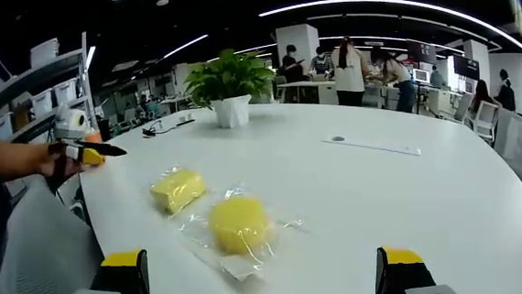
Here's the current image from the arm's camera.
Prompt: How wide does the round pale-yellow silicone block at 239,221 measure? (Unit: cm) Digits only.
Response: 7.1

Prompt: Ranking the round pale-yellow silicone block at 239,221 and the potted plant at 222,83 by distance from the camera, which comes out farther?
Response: potted plant

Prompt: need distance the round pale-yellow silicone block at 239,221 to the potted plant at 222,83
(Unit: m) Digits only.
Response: 0.611

